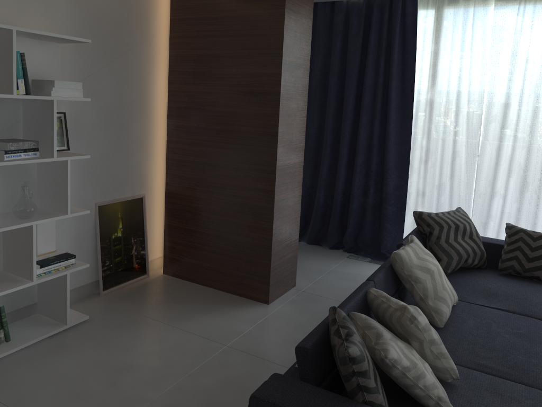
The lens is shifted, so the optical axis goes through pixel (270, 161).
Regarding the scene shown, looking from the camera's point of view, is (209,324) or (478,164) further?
(478,164)

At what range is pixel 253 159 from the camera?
11.3 feet

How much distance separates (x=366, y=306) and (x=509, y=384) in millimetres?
695

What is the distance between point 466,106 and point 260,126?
2083 millimetres

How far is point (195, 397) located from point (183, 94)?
7.30 feet

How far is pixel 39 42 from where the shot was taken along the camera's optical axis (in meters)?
2.89

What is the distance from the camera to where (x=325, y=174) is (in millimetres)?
4914

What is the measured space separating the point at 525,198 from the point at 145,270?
3.33 meters

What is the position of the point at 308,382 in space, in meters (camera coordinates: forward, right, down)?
(1.72, 0.14, 0.81)

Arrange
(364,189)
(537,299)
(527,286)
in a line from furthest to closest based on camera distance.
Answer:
(364,189) > (527,286) > (537,299)

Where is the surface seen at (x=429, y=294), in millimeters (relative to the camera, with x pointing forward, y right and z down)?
(2584, 876, 735)

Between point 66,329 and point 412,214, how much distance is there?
10.6 ft

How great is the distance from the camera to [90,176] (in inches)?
133

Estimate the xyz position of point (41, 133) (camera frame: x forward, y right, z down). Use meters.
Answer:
(2.79, -1.37, -0.17)

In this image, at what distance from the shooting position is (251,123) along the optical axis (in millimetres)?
3439

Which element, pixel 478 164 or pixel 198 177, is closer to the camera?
pixel 198 177

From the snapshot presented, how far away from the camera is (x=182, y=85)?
12.2ft

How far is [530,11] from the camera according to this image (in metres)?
4.00

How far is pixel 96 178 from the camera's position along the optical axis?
3.42m

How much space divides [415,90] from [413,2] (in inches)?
32.0

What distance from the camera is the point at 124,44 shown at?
352 cm

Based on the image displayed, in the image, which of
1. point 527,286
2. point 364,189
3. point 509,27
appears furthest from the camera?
point 364,189

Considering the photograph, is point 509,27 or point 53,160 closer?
point 53,160
